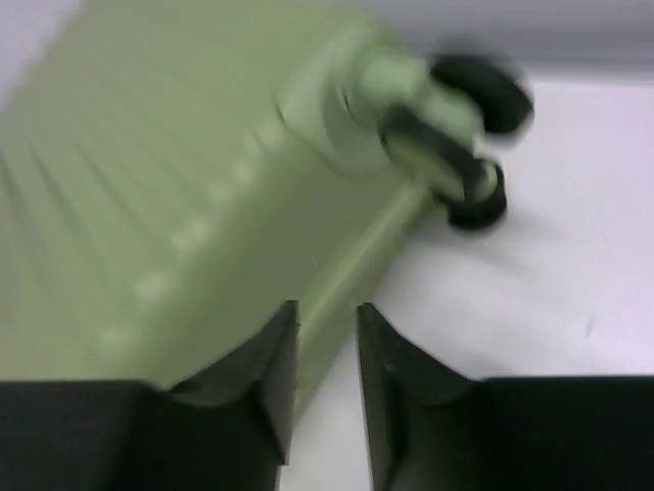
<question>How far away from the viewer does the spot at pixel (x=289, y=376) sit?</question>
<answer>0.108 metres</answer>
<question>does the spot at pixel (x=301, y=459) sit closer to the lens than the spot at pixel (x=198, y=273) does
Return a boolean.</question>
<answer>False</answer>
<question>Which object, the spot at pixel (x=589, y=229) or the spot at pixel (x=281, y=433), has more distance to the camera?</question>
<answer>The spot at pixel (x=589, y=229)</answer>
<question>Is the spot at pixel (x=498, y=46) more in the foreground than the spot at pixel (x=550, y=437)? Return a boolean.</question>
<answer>False</answer>
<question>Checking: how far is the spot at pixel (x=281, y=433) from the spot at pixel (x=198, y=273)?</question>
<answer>0.132 metres</answer>
